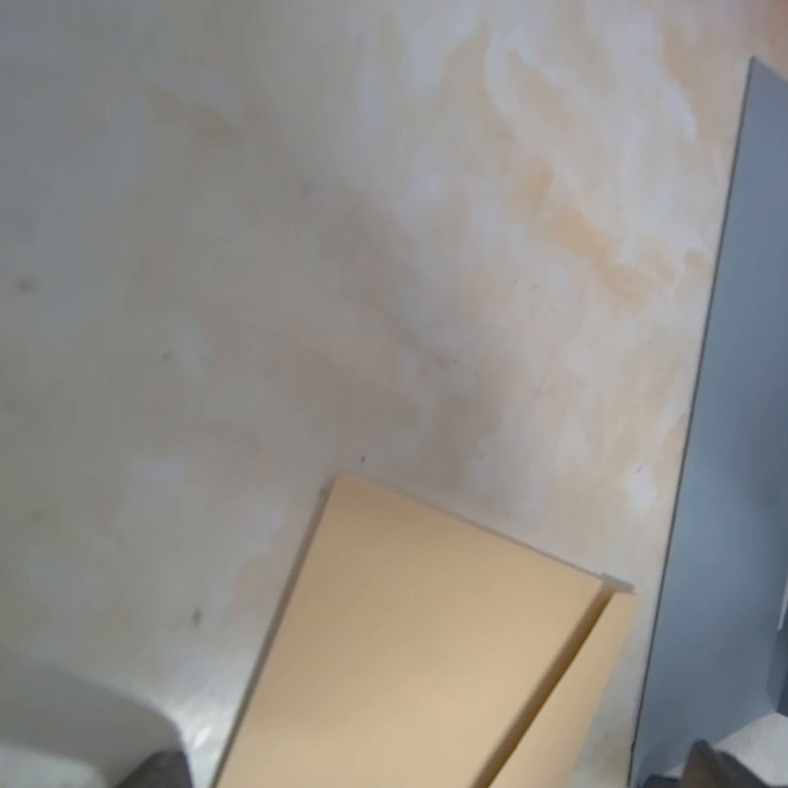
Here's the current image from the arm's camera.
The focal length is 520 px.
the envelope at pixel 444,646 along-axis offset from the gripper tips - 3.1 centimetres
